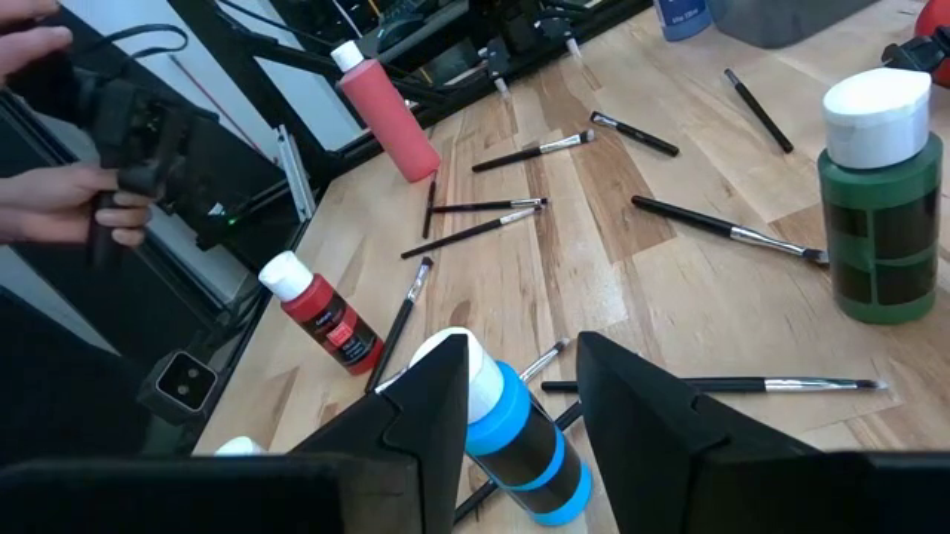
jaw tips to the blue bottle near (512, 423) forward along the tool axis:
1.7 in
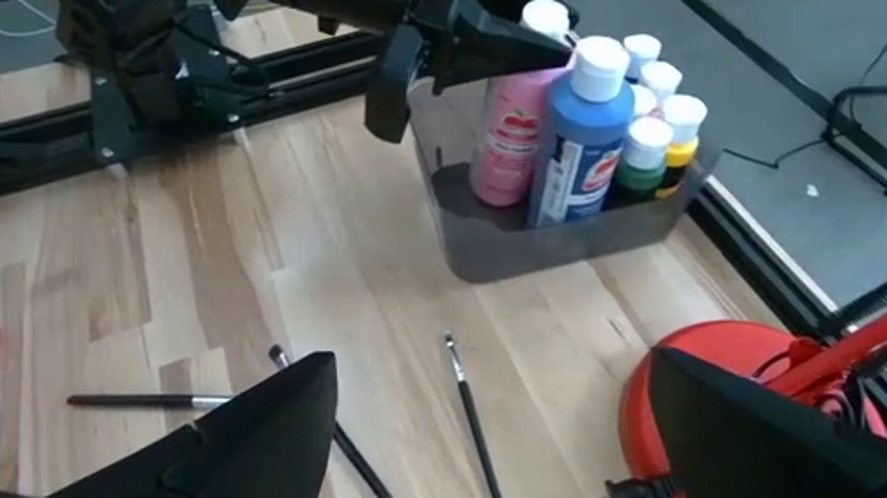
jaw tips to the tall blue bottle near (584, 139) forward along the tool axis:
9.6 in
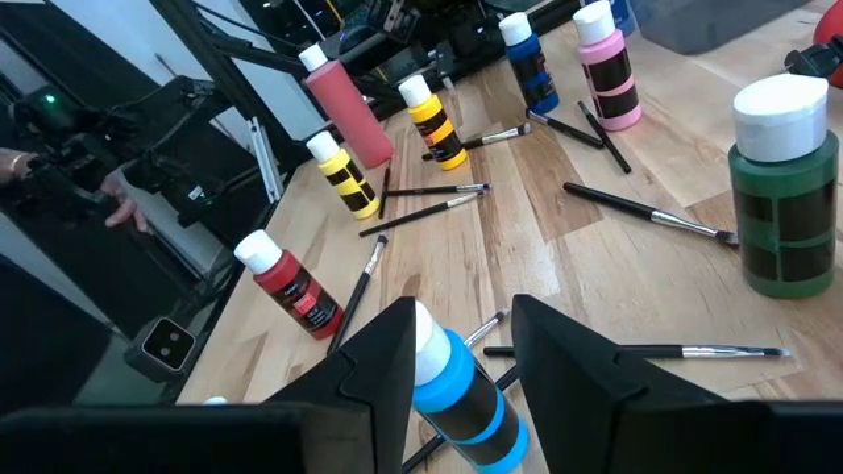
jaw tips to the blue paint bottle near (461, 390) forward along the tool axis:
1.6 in
